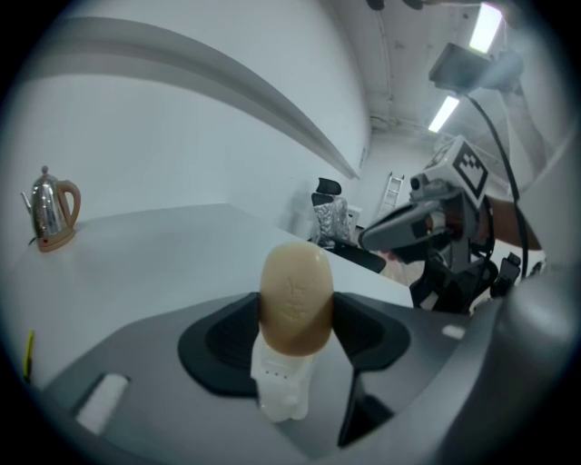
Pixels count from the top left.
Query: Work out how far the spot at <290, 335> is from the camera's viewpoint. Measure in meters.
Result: 0.080 meters.
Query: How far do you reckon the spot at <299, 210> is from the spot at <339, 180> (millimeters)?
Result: 1445 millimeters.
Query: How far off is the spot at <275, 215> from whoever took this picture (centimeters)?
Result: 131.3 centimeters.
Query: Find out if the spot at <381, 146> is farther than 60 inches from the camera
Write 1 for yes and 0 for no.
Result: 1
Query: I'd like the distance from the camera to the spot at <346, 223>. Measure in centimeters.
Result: 143.7 centimeters.
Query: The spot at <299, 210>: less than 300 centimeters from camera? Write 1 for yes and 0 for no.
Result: 1
